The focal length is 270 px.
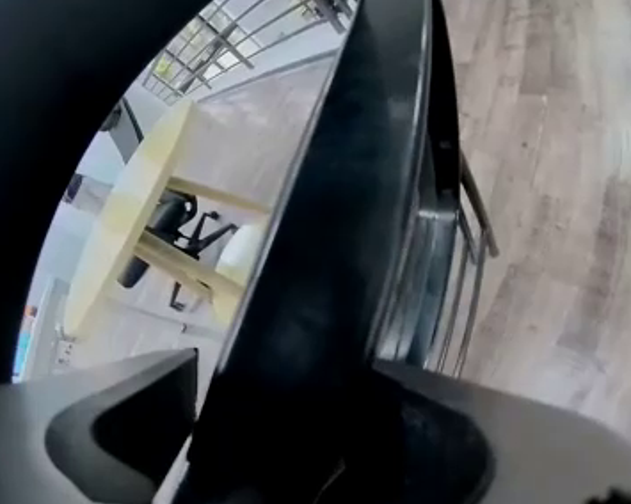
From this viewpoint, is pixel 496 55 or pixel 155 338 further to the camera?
pixel 155 338

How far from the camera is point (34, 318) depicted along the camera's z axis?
665 millimetres

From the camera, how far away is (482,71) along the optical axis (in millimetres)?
866

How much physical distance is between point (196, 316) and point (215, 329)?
8.68 inches

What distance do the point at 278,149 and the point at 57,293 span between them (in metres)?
1.407

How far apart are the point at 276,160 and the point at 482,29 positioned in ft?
4.252

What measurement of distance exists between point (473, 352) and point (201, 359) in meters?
1.172

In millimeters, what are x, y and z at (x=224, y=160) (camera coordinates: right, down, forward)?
(-743, -758, 2030)

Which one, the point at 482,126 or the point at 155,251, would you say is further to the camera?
the point at 482,126

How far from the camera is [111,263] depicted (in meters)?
0.307

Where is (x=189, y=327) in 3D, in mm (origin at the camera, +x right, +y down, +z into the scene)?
(-708, 451, 1408)

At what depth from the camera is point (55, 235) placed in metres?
3.558

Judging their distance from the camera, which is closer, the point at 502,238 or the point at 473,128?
the point at 502,238

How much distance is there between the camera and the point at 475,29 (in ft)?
3.102

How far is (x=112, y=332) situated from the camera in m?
2.150

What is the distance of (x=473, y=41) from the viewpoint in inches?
36.66

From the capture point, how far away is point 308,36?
177.2 centimetres
